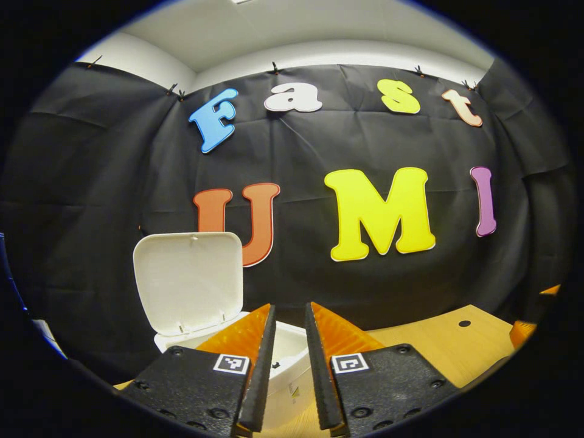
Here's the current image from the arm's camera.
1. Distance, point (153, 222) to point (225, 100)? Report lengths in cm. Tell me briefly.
Just about 65.5 cm.
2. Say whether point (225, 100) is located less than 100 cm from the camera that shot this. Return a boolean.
True
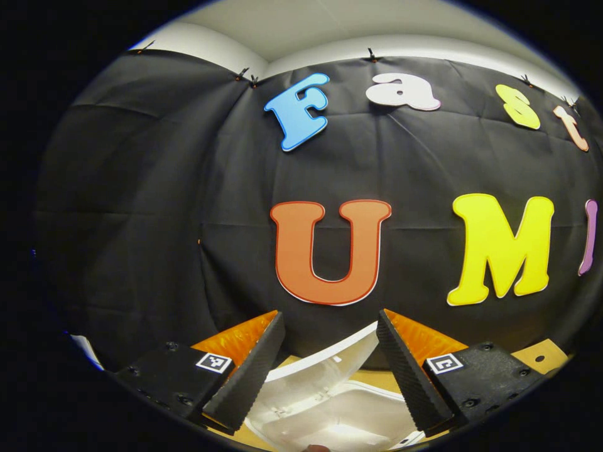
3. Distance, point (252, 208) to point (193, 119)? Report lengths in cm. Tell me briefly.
Just about 44.0 cm.
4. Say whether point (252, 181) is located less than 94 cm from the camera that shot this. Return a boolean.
True
